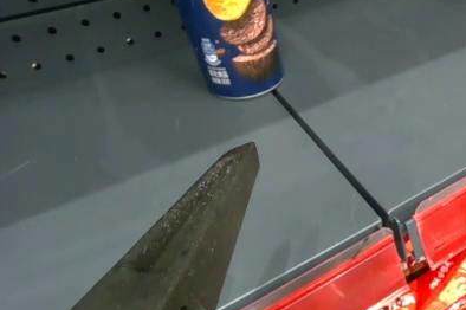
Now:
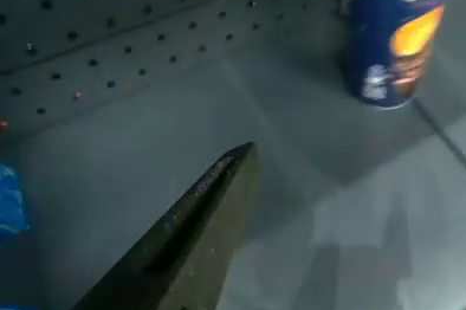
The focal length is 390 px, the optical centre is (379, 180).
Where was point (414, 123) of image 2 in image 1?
[268, 110]
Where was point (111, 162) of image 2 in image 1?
out of view
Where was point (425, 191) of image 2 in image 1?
[255, 163]
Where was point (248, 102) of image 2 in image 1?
[112, 102]
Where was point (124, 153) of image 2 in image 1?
out of view
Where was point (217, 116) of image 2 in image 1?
[75, 113]
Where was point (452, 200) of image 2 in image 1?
[283, 170]
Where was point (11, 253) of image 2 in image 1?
out of view
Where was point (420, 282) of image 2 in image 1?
hidden
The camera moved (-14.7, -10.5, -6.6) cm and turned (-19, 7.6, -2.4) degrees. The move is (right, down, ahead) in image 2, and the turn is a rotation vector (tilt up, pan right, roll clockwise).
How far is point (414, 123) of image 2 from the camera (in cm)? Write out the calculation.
In image 1: (268, 110)
Lens distortion: small
Corrected for the turn = (268, 110) rotated by (19, -7.6, 2.4) degrees = (196, -53)
Shift in x = 196 - 414 = -218 px
Pixels from centre = 196 - 379 = -183 px
Depth = (focal length * move right - pixels from centre * move ahead) / shift = (390 * (-14.7) - (-183) * (-6.6)) / (-218) = (-5733 - 1207.8) / (-218) = -6940.8 / (-218) = 31.8 cm
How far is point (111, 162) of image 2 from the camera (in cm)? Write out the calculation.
In image 1: out of view, so can't triangulate
Estimated depth: about 27.7 cm
